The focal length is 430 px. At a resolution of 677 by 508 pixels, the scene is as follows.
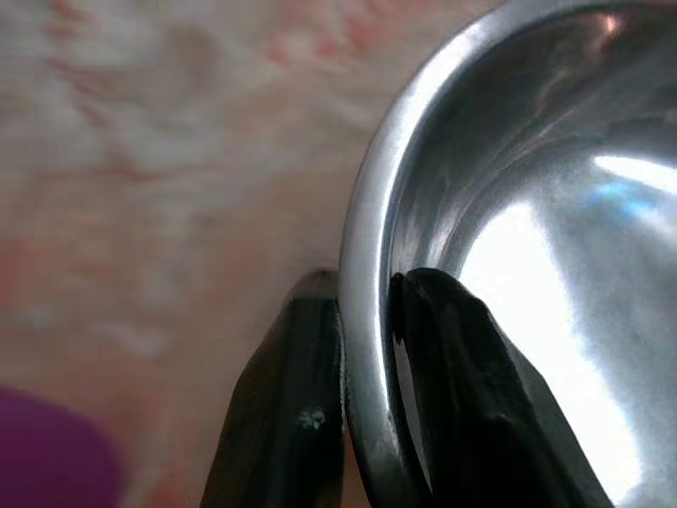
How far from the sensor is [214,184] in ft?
0.58

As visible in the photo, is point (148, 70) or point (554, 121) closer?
point (554, 121)

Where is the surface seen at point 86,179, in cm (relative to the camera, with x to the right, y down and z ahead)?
(-11.3, -3.2, 18.8)

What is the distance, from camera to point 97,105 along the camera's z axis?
208 millimetres

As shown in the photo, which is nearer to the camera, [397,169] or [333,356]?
[333,356]

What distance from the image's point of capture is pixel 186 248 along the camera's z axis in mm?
166

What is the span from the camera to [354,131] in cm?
18.0

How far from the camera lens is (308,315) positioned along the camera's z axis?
0.07 m

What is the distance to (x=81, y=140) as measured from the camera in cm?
19.9

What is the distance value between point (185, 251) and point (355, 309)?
0.11 metres

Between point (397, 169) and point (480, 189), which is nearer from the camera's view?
point (397, 169)

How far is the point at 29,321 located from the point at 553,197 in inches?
7.49

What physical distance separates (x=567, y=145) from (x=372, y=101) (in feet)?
0.28

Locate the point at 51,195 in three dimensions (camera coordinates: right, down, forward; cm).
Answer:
(-12.7, -2.5, 18.6)

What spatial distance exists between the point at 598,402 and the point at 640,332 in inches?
0.97

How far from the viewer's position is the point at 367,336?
0.257ft

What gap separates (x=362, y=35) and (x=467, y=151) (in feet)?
0.40

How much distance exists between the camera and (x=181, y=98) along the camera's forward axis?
203 millimetres

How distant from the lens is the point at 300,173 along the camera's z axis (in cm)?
17.5

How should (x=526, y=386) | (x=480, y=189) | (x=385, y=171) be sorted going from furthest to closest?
(x=480, y=189)
(x=385, y=171)
(x=526, y=386)

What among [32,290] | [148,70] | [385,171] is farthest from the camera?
[148,70]

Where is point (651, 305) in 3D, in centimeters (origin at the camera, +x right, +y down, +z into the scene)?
(8.8, 1.5, 12.1)

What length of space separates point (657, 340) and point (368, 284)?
0.09 meters
